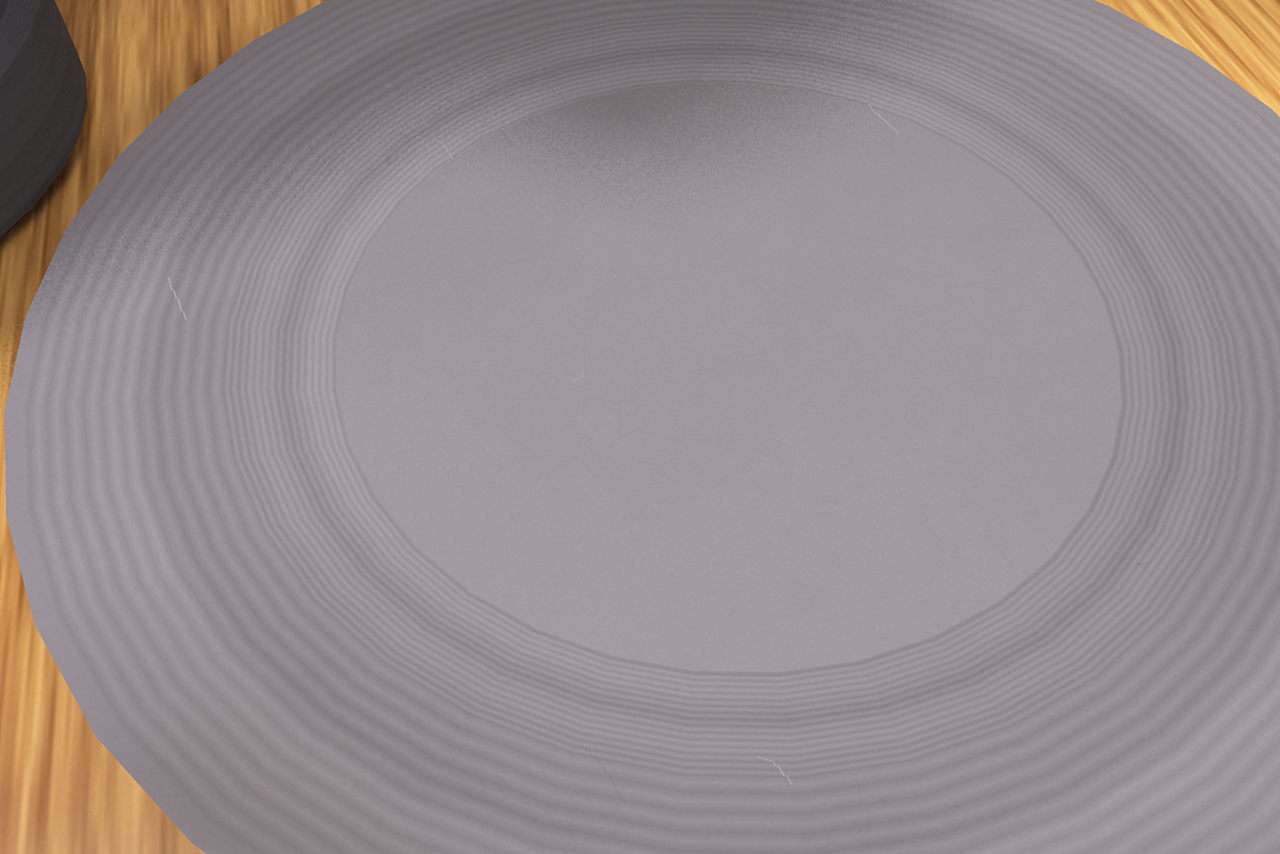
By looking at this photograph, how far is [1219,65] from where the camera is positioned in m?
0.291

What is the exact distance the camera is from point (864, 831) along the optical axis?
0.541ft

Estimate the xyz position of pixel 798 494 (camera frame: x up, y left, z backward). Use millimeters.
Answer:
(-12, -28, -208)

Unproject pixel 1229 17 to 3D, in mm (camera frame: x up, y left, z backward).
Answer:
(105, -151, -303)

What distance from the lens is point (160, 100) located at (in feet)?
0.927

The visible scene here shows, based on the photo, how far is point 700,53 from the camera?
0.283 m

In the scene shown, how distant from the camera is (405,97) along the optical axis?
26.8 cm

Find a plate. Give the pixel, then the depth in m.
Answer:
[674, 436], 0.216 m

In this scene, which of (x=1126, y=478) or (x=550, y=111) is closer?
(x=1126, y=478)

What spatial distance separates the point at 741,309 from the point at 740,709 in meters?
0.086

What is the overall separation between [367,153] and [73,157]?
71mm

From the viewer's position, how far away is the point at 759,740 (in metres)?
0.176

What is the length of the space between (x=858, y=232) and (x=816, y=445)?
0.057 meters

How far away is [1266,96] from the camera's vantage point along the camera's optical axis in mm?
283

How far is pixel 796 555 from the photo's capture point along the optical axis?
0.658ft

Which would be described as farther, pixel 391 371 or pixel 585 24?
pixel 585 24

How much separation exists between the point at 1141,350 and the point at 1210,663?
0.069 m

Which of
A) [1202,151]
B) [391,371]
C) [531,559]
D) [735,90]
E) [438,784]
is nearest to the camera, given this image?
[438,784]
